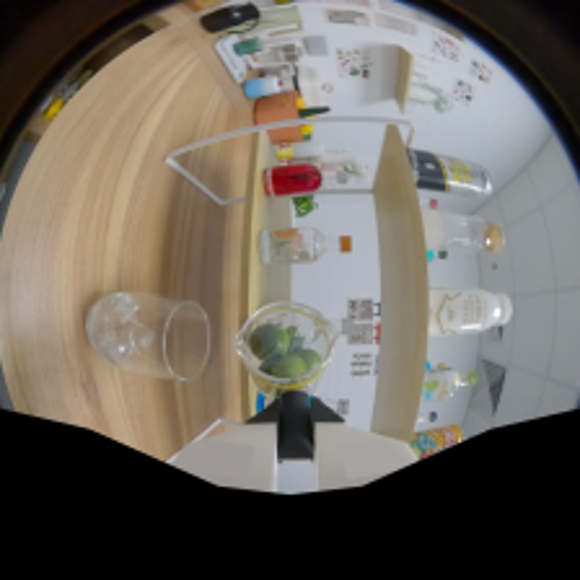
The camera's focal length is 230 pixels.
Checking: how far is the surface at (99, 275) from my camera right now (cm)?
Estimated at 18.0 cm.
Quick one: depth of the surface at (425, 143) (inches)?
Its depth is about 38.4 in.
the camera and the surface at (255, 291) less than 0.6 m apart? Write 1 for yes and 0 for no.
1
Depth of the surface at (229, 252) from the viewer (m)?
Roughly 0.503 m from the viewpoint.
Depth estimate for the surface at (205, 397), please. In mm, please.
Somewhere near 385 mm.
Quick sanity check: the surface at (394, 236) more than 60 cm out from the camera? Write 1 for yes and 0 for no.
0
